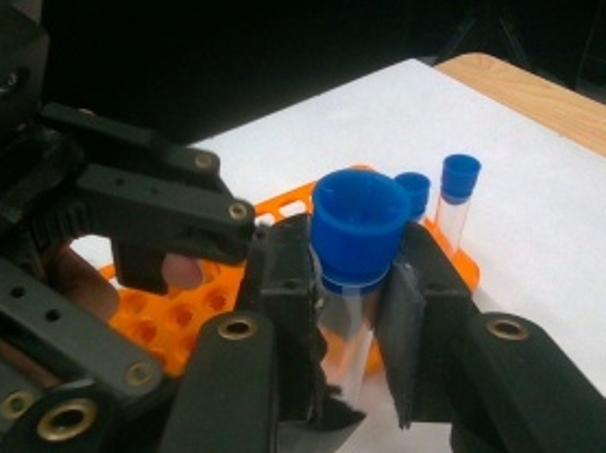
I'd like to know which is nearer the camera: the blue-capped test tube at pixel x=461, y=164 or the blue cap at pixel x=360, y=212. The blue cap.
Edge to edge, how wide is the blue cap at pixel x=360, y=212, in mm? 14mm.
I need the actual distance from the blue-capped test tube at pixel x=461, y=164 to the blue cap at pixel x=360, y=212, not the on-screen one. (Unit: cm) 15cm.
